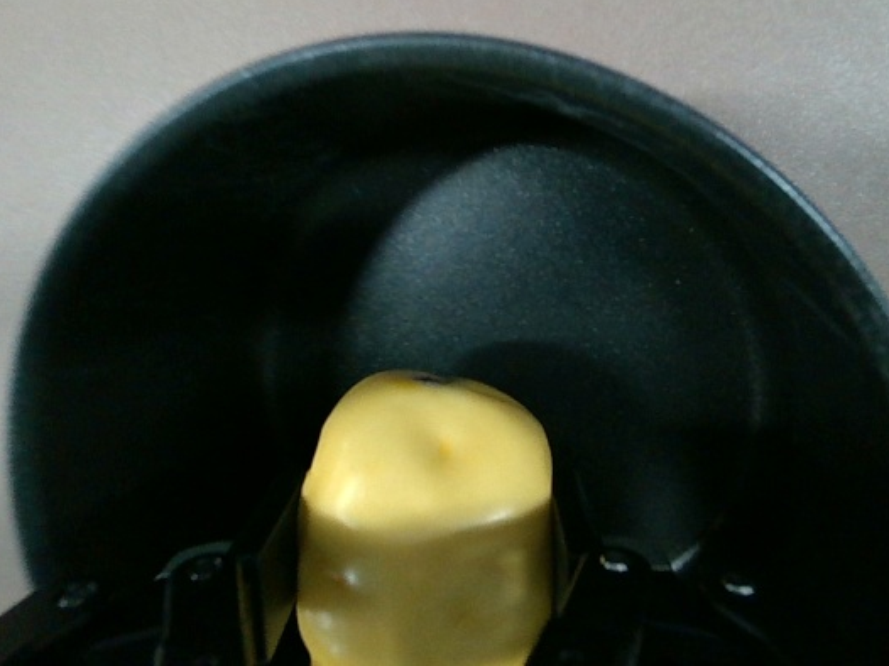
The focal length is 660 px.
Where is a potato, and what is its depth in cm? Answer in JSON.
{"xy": [425, 541], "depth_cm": 13.2}
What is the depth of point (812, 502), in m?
0.15
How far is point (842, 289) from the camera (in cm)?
8.5
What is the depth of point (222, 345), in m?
0.18
